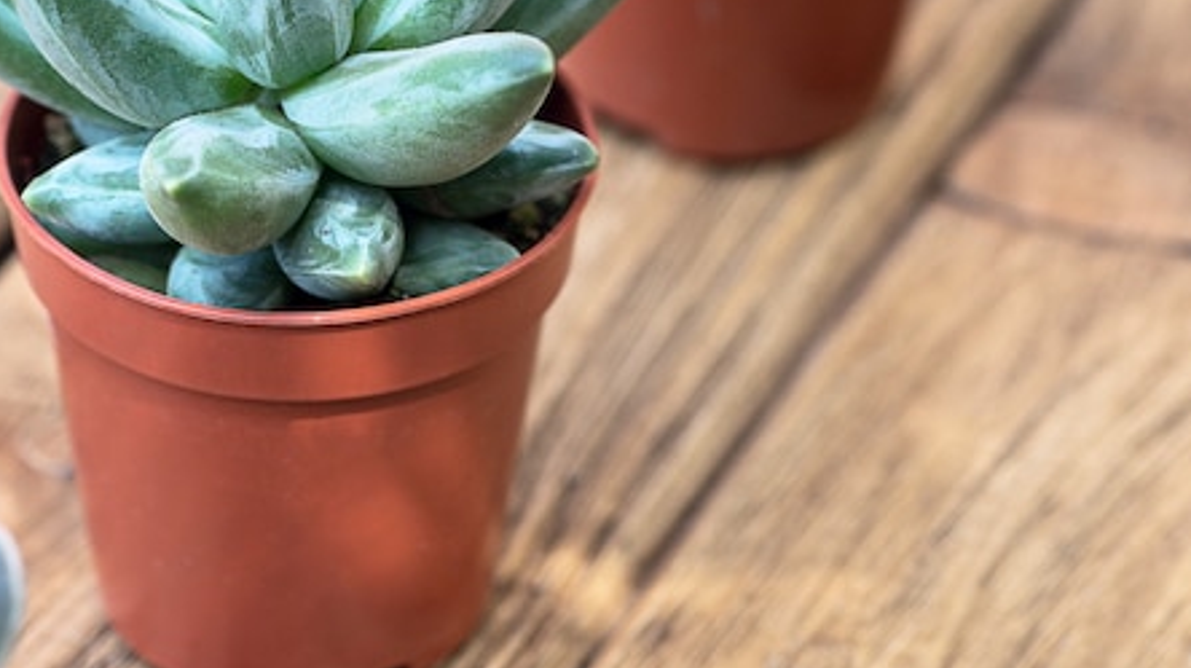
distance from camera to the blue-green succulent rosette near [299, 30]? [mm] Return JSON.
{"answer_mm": 332}

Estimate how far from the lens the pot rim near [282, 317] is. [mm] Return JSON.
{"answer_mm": 338}

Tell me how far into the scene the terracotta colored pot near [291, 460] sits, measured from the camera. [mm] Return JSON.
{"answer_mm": 352}

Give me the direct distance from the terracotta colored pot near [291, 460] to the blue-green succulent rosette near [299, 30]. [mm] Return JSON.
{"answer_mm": 44}

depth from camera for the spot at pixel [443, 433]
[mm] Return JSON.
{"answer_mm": 357}

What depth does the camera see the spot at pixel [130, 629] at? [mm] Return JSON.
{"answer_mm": 376}

